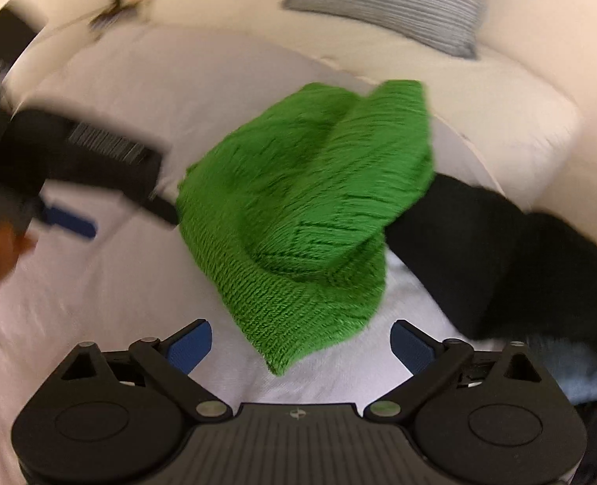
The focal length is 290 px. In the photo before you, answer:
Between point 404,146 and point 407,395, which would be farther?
point 404,146

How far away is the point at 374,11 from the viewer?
0.38 metres

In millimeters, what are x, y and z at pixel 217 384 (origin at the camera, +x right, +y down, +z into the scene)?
(-66, 113, 210)

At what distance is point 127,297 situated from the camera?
265 mm

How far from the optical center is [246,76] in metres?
0.42

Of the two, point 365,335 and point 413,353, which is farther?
point 365,335

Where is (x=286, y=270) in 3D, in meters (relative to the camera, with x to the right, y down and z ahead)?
(-0.008, 0.018, 0.191)

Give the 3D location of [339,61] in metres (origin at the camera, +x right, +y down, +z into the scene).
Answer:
(0.070, -0.315, 0.439)

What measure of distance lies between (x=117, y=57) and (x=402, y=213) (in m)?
0.69

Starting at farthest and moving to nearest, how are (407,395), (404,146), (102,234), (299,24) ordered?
(299,24) > (102,234) > (404,146) > (407,395)

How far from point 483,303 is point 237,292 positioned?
0.827ft

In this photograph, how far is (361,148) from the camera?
19.8cm

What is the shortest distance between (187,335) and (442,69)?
0.48 m

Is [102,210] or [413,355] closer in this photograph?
[413,355]

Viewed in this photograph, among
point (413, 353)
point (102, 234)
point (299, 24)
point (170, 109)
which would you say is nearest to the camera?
point (413, 353)

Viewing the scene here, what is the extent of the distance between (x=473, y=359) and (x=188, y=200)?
216 millimetres

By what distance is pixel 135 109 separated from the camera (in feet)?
1.27

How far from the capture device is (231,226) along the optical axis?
196mm

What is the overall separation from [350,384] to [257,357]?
3.03 inches

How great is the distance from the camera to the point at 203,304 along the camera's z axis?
23.4 centimetres

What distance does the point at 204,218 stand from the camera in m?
0.21

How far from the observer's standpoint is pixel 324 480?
37 millimetres

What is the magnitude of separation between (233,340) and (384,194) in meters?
0.16
